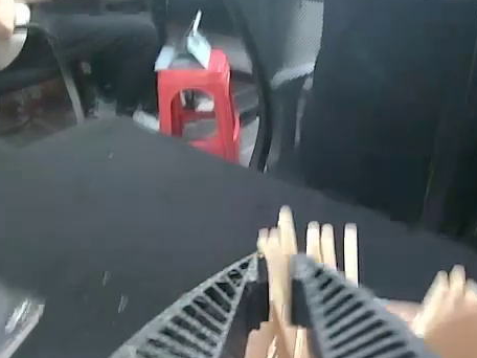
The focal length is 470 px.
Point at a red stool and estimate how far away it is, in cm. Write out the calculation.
Location: (212, 80)
Endpoints: (159, 109), (233, 105)
Size in pixels = sqrt((233 - 159)^2 + (109 - 105)^2) = 74 px
Physical size: about 21.4 cm
Distance from the camera = focal length * physical size / size in pixels = 470 * 21.4 / 74 = 135.9 cm
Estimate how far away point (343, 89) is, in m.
0.726
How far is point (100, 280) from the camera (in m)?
0.406
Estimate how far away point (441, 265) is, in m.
0.429
